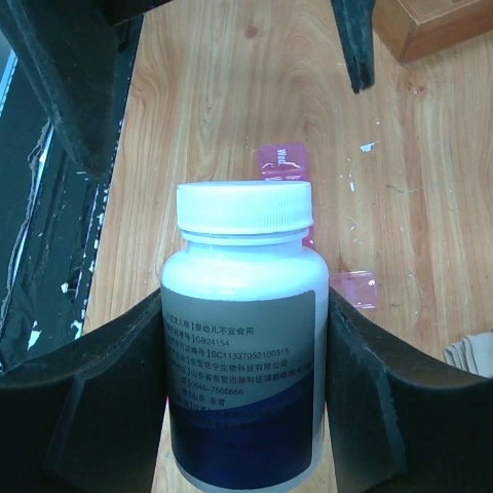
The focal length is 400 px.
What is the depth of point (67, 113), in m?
0.119
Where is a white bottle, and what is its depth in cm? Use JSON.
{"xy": [244, 308], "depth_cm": 9.9}
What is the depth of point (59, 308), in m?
0.314
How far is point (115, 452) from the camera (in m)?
0.085
